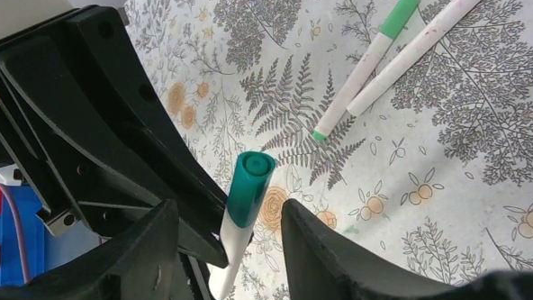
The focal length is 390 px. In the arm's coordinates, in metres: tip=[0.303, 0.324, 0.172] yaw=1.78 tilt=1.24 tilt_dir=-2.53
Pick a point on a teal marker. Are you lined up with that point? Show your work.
Teal marker: pixel (255, 163)
Spot straight below the gripper: (420, 215)
Gap right in the image ≈ 0.028 m (measured parallel to the ground, though from here the point appears left of the landing spot)
Gap up in the image ≈ 0.011 m
Image right, in the arm's axes = (cos(yaw), sin(yaw)) = (cos(1.78), sin(1.78)) = (-0.208, 0.978)
Image up, in the arm's axes = (-sin(yaw), cos(yaw)) = (-0.978, -0.208)
Move = gap right × image right + gap up × image up = 0.028 × (-0.208, 0.978) + 0.011 × (-0.978, -0.208) = (-0.017, 0.025) m
Target = tip + move = (0.303, 0.324) + (-0.017, 0.025) = (0.286, 0.349) m
Distance to move = √((-0.017)² + 0.025²) = 0.030 m
Lined up (within 0.02 m)? 0.030 ≥ 0.02, so no
